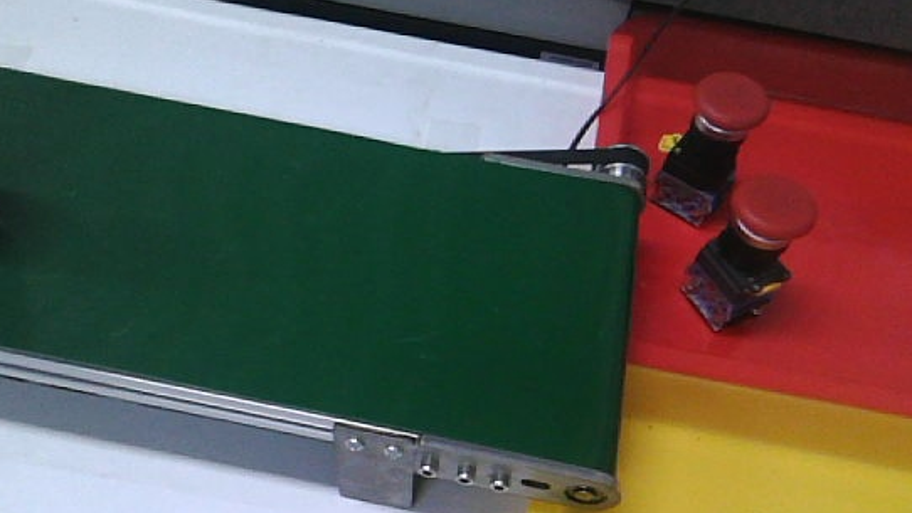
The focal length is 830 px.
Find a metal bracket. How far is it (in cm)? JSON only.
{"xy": [376, 458], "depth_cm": 33.5}
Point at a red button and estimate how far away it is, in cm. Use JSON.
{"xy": [731, 100], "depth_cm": 41.2}
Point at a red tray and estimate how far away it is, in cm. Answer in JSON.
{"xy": [865, 330], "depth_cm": 43.9}
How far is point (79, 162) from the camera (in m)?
0.38
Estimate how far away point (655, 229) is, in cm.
46.8
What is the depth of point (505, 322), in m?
0.35
